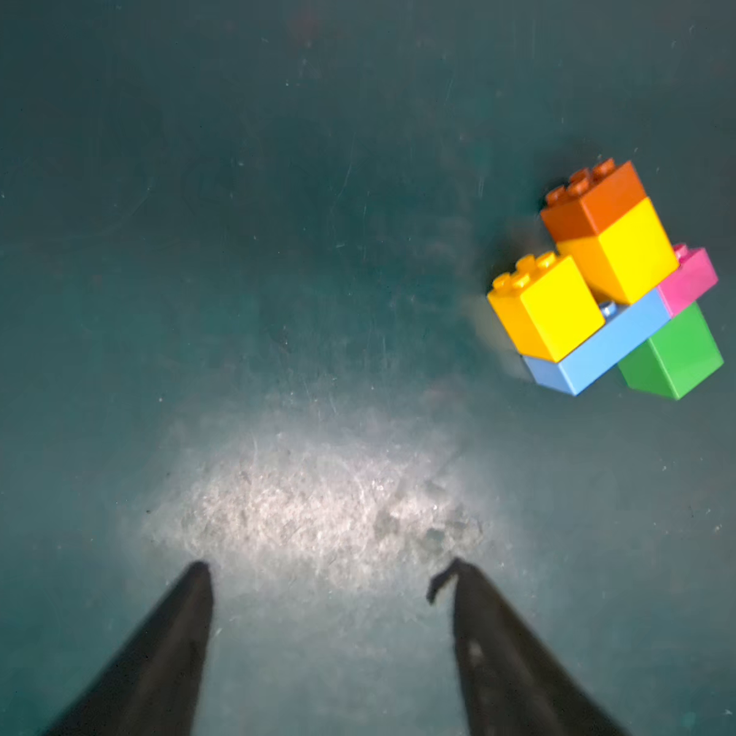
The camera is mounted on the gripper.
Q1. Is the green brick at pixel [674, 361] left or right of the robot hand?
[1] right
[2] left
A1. 1

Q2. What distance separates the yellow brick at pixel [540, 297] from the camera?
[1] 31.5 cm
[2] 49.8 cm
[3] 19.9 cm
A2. 3

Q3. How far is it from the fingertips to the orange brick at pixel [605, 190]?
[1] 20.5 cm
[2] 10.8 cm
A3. 1

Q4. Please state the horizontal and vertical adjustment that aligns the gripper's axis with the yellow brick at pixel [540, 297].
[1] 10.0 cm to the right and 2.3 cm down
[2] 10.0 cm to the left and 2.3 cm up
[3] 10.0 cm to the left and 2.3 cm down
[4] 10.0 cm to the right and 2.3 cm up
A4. 4

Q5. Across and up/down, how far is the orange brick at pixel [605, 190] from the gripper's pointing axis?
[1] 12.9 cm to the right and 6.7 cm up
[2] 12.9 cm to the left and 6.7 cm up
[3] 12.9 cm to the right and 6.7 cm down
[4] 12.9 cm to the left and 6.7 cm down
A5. 1

